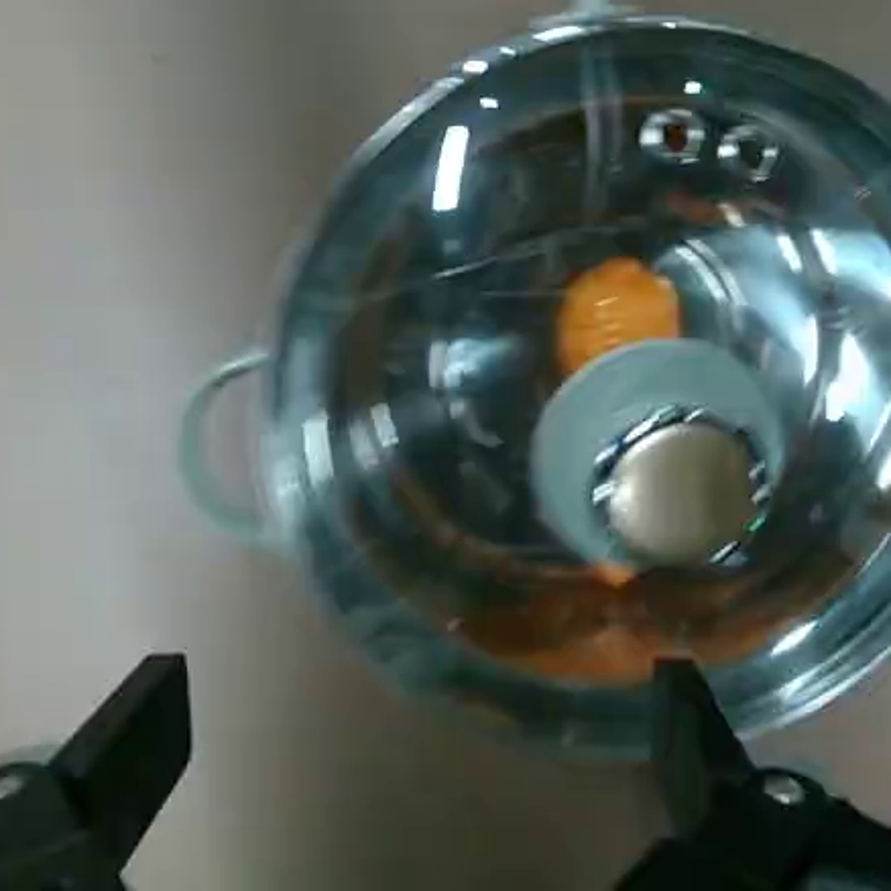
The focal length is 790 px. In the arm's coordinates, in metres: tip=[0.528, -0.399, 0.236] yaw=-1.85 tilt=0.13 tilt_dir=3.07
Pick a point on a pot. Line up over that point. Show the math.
Pot: pixel (637, 373)
Spot straight below the gripper: (443, 432)
Offset right in the image ≈ 0.054 m
Offset up in the image ≈ 0.046 m
Image right, in the arm's axes = (cos(yaw), sin(yaw)) = (cos(-1.85), sin(-1.85)) = (-0.276, -0.961)
Image up, in the arm's axes = (-sin(yaw), cos(yaw)) = (0.961, -0.276)
Move = offset right × image right + offset up × image up = 0.054 × (-0.276, -0.961) + 0.046 × (0.961, -0.276) = (0.029, -0.065) m
Target = tip + move = (0.528, -0.399) + (0.029, -0.065) = (0.557, -0.464) m
Distance to move = √(0.029² + (-0.065)²) = 0.071 m
Already lined up (within 0.02 m)? 0.071 ≥ 0.02, so no
